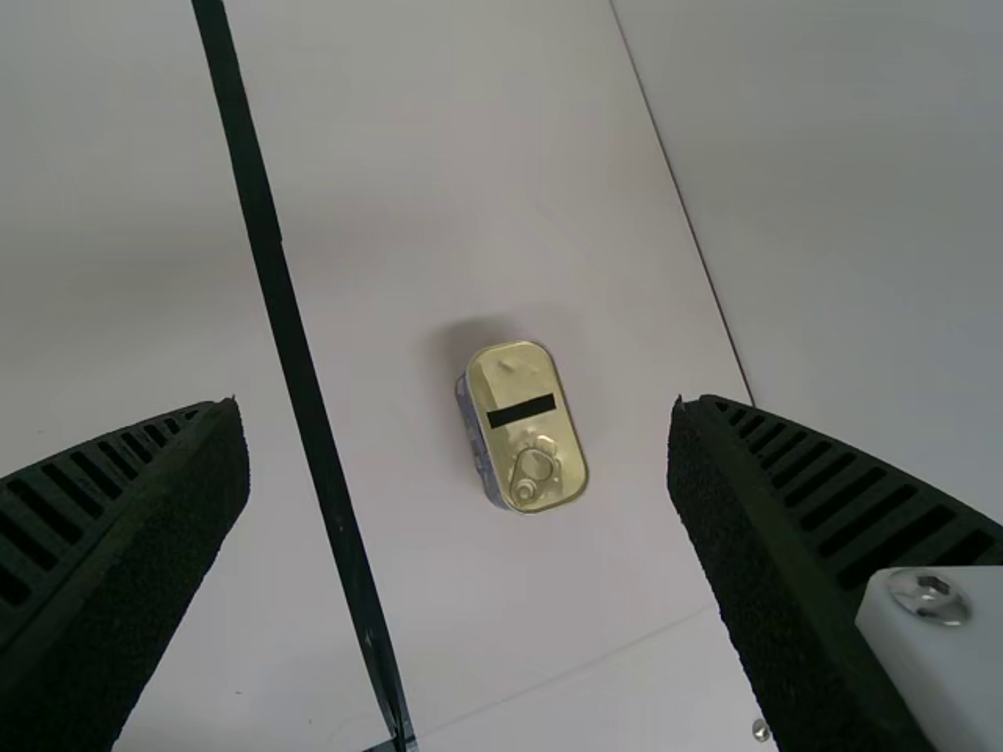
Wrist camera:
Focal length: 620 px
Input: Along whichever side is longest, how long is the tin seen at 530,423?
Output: About 4.0 in.
